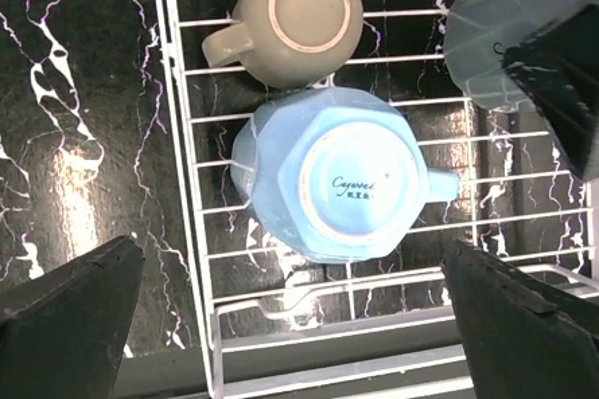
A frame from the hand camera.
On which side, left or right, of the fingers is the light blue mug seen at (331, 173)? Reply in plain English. Right, that's it.
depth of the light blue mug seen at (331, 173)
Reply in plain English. Estimated at 19.8cm.
